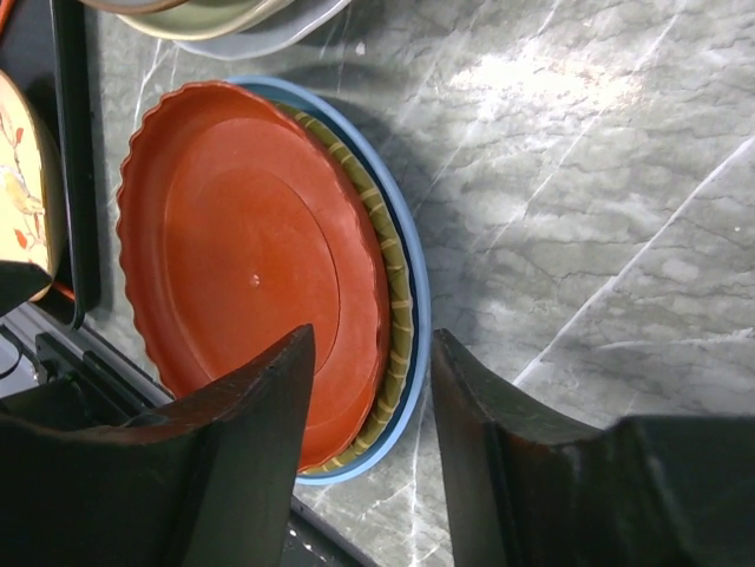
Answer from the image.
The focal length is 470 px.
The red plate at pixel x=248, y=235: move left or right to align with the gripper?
Right.

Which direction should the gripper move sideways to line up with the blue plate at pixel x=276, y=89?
Left.

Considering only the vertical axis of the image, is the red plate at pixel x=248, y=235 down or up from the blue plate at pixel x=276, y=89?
Down.

